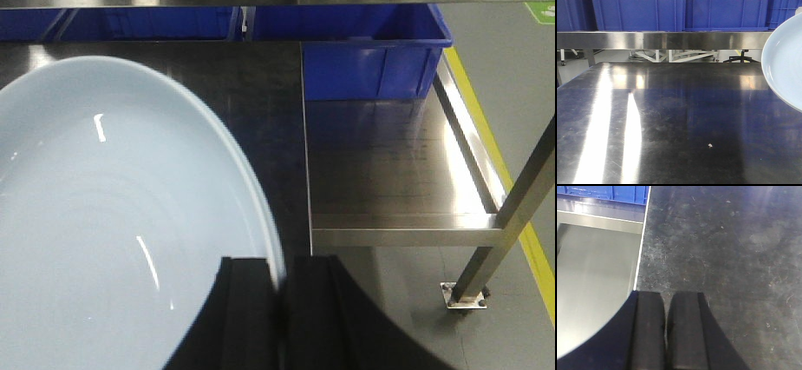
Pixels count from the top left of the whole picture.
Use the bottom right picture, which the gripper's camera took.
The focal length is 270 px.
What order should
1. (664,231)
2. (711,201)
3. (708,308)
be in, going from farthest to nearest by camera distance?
(711,201) → (664,231) → (708,308)

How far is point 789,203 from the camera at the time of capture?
33.9 centimetres

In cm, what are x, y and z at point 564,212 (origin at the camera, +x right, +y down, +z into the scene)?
(-33.5, -18.8, 76.2)

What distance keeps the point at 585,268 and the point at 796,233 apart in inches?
40.08

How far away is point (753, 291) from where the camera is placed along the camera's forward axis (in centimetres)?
26.9

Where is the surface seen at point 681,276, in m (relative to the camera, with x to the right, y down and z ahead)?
(0.002, -0.002, 0.271)

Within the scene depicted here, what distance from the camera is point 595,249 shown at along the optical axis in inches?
48.43

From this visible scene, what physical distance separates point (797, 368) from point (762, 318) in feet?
0.152

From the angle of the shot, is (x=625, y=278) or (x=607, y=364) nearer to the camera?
(x=607, y=364)

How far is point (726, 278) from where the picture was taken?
273 mm

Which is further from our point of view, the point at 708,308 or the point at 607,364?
the point at 708,308

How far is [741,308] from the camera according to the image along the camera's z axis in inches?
10.20

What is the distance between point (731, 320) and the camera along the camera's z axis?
25.3 cm

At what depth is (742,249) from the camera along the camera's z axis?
0.295 m

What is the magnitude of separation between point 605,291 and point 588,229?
0.339m

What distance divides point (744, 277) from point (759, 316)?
39 millimetres

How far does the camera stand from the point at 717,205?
12.63 inches
